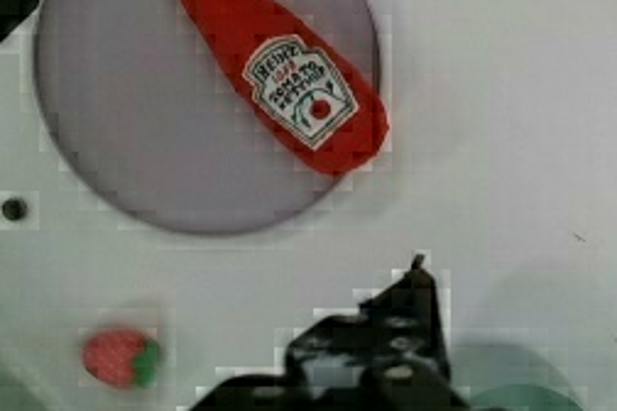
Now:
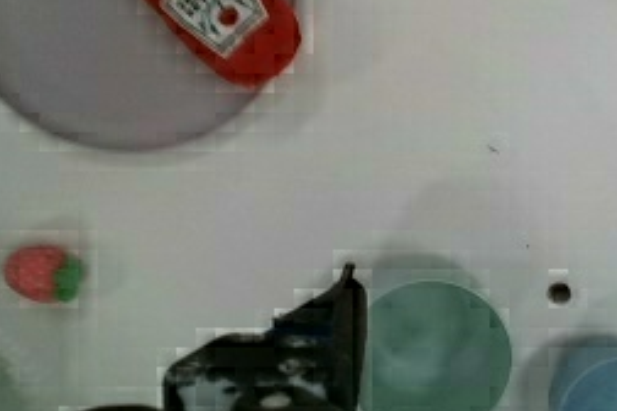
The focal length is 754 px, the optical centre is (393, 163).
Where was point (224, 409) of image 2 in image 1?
on the gripper
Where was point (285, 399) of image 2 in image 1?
on the gripper
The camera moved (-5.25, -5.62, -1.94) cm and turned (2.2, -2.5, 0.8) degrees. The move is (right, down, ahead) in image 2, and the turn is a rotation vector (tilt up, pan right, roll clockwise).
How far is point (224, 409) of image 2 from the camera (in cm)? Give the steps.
In image 1: it moves with the camera, so can't triangulate
Estimated depth ≈ 10.6 cm
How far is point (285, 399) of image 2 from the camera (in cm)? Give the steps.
In image 1: it moves with the camera, so can't triangulate
Estimated depth ≈ 10.1 cm
